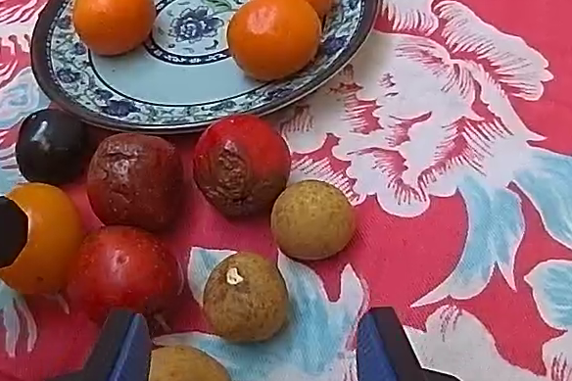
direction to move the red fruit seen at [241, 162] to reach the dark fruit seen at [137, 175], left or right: left
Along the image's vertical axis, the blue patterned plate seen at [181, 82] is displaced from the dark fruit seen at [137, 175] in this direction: up.
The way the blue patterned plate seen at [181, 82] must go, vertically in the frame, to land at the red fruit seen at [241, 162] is down.
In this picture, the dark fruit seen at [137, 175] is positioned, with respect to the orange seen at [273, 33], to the left.
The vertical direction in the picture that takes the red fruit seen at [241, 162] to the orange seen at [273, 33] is up.
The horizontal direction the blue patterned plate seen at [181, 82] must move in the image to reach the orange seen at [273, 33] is right.
